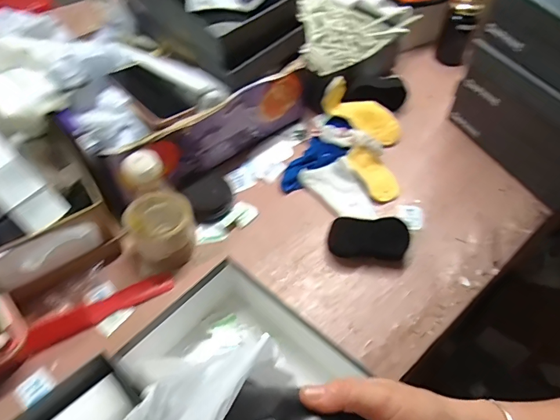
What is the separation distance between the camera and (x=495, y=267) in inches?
25.58

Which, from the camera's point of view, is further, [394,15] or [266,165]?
[394,15]

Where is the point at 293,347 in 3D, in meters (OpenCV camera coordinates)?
(0.020, 0.187, 0.582)

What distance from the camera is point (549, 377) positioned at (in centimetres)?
112.0

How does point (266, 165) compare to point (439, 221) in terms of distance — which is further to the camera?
point (266, 165)

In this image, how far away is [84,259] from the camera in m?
0.644

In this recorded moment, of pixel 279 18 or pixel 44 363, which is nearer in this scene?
pixel 44 363

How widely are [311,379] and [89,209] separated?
0.371m

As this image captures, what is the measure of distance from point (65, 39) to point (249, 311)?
549 millimetres

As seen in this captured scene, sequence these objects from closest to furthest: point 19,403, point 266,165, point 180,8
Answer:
point 19,403
point 180,8
point 266,165

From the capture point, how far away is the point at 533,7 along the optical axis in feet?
2.003

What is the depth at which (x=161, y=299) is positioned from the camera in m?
0.631

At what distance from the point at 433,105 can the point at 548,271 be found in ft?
1.554

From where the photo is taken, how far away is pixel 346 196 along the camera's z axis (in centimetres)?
73.9

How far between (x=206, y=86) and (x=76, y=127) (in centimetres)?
19.3

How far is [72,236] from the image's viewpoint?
58.9 cm

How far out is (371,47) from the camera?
85.8 centimetres

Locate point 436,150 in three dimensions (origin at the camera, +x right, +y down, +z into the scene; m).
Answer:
(0.325, -0.123, 0.866)

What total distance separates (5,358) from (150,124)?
0.360 m

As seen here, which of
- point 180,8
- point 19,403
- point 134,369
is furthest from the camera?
point 180,8

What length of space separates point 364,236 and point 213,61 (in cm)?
36.1

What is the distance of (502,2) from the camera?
660 mm

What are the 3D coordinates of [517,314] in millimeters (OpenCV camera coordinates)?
(614, 270, 1063)
